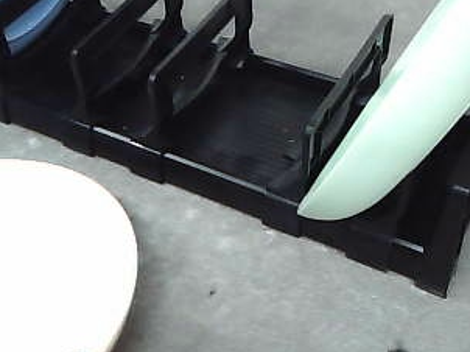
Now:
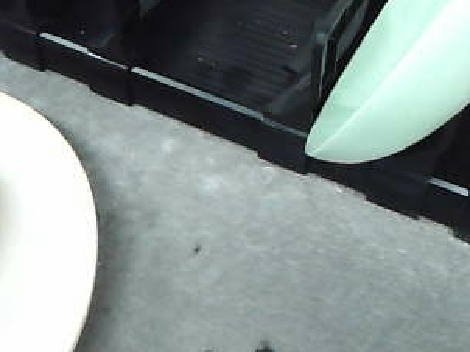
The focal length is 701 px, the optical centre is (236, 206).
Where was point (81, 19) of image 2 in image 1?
[123, 118]
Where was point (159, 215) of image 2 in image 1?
[182, 266]
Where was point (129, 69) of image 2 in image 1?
[163, 155]
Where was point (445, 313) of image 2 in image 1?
[406, 343]
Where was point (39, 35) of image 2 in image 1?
[93, 129]
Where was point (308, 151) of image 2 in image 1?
[298, 213]
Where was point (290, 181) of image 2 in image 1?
[286, 242]
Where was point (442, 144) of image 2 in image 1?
[399, 210]
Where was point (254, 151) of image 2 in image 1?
[259, 219]
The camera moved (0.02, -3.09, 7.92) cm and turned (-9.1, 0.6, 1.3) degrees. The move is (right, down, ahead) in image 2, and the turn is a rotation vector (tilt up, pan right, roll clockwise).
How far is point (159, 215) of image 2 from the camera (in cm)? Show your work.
Same point in image 1: (182, 266)
Lens distortion: small
Without the rotation = (182, 266) rotated by (9.1, -0.6, -1.3) degrees = (175, 156)
Parallax in y = 156 - 215 = -59 px
Pixels from centre = 156 - 206 = -50 px
Depth = (focal length * move down - pixels from centre * move ahead) / parallax = (701 * (-3.09) - (-50) * 7.92) / (-59) = (-2166.09 - (-396)) / (-59) = -1770.09 / (-59) = 30.0 cm
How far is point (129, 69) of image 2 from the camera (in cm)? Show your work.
Same point in image 1: (163, 155)
Lens distortion: small
Without the rotation = (163, 155) rotated by (9.1, -0.6, -1.3) degrees = (151, 42)
Parallax in y = 42 - 69 = -27 px
Pixels from centre = 42 - 206 = -164 px
Depth = (focal length * move down - pixels from centre * move ahead) / parallax = (701 * (-3.09) - (-164) * 7.92) / (-27) = (-2166.09 - (-1298.88)) / (-27) = -867.21 / (-27) = 32.1 cm
